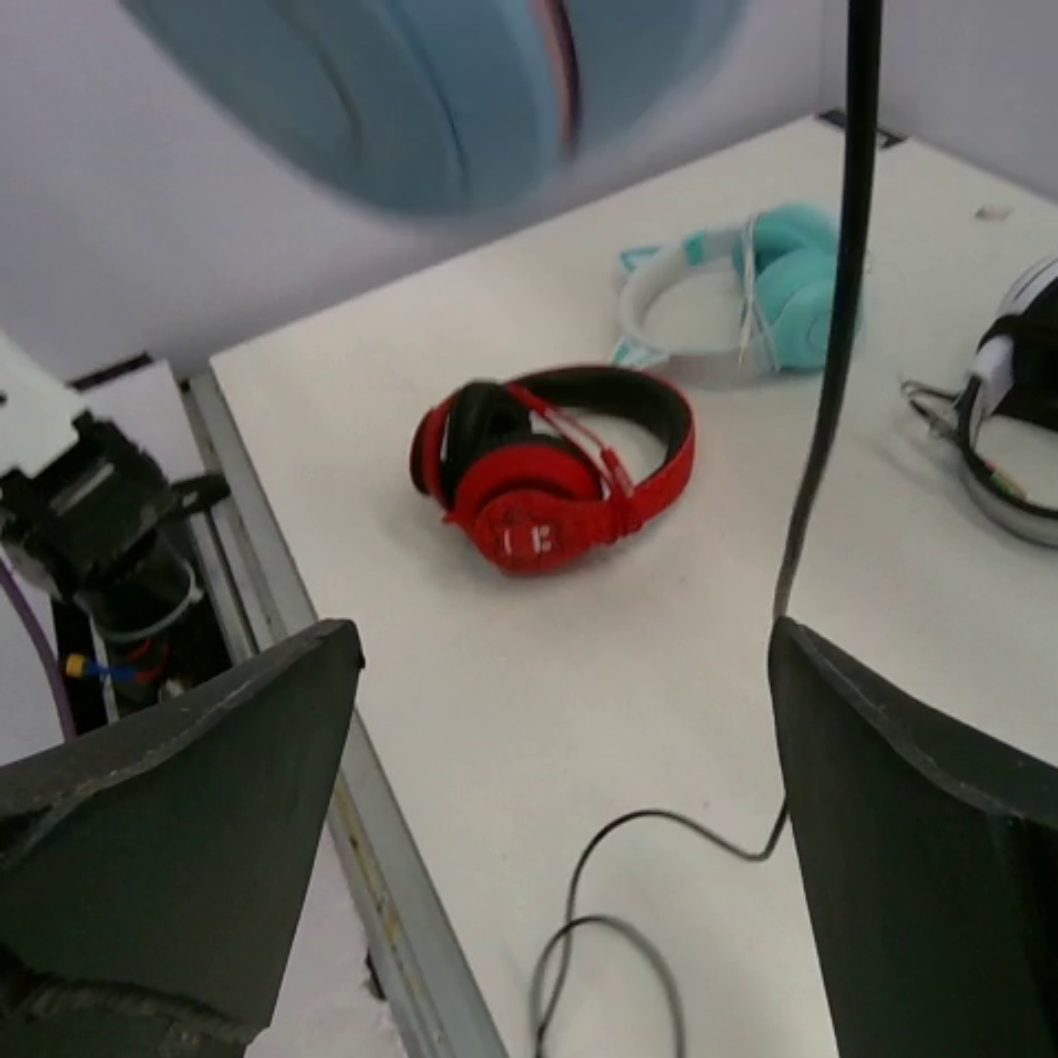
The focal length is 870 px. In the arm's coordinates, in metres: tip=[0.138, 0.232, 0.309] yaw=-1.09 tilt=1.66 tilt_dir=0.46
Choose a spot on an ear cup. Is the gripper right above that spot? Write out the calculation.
Ear cup: at (521, 463)
Where the gripper would land: below the image
Offset right in the image ≈ -0.064 m
Offset up in the image ≈ 0.284 m
Image right, in the arm's axes = (cos(yaw), sin(yaw)) = (cos(-1.09), sin(-1.09)) = (0.462, -0.887)
Image up, in the arm's axes = (-sin(yaw), cos(yaw)) = (0.887, 0.462)
Move = offset right * image right + offset up * image up = -0.064 * (0.462, -0.887) + 0.284 * (0.887, 0.462) = (0.222, 0.188) m
New position = tip + move = (0.138, 0.232) + (0.222, 0.188) = (0.360, 0.420) m
Distance to move = sqrt(0.222^2 + 0.188^2) = 0.291 m
Lined up (within 0.02 m)? 0.291 >= 0.02, so no
